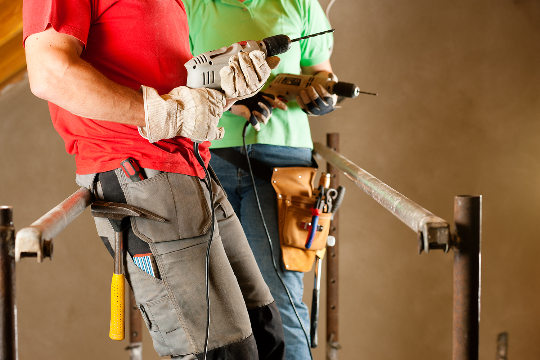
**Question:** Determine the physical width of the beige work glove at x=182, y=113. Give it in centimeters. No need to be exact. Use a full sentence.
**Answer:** In reality, the beige work glove at x=182, y=113 is 12 centimeters wide.

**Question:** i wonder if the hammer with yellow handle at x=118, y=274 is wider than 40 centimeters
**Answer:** Nope

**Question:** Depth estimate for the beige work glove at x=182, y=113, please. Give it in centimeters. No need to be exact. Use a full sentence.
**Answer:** The camera is separated from the beige work glove at x=182, y=113 by 109 centimeters.

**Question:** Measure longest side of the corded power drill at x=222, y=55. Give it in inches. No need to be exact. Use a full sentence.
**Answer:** Taking its longest dimension, the corded power drill at x=222, y=55 measures about 15 inches.

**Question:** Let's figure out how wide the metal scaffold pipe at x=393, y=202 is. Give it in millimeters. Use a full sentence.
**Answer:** Side to side, the width of the metal scaffold pipe at x=393, y=202 is about 49 millimeters.

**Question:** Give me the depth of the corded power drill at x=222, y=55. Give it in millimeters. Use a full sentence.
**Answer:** In camera coordinates, the corded power drill at x=222, y=55 has a depth of 1187 millimeters.

